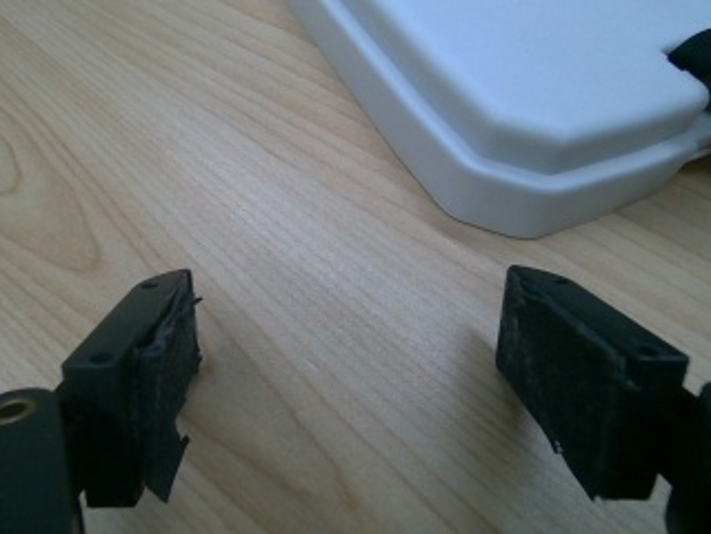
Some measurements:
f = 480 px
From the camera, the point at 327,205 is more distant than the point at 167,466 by 59 mm.
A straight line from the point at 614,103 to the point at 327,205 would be 70 mm long.
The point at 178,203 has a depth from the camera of 125 mm.
